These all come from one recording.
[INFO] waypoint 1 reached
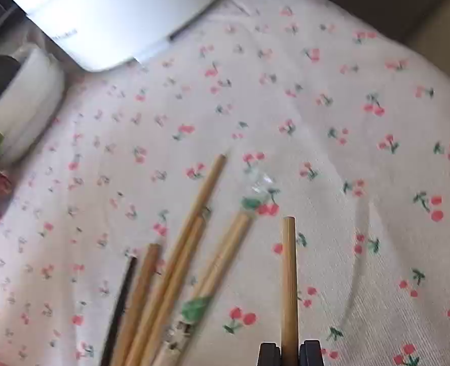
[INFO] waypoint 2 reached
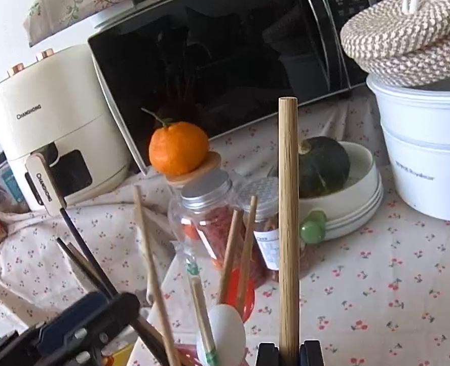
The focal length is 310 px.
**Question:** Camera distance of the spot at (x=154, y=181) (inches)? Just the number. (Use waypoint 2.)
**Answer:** 26.7

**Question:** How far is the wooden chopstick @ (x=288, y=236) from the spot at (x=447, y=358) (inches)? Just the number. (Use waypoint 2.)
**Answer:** 10.4

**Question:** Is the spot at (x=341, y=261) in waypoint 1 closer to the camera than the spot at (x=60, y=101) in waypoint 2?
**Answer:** yes

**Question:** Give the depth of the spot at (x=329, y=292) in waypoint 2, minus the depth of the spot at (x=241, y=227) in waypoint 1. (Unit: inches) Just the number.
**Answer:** 7.9

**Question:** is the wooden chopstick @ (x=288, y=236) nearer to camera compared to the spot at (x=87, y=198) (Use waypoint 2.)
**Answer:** yes

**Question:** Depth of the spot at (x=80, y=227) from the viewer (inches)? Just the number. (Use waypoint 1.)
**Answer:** 11.3

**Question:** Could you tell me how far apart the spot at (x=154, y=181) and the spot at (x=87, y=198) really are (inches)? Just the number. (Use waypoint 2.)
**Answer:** 5.6

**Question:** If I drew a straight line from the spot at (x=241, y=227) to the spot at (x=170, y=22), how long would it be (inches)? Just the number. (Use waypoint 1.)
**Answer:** 9.9

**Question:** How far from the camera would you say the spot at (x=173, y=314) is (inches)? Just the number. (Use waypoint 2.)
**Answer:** 18.7

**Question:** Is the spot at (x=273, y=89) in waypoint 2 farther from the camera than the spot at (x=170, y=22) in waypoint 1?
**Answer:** yes

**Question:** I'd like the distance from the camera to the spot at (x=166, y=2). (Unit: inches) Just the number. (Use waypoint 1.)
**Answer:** 13.4

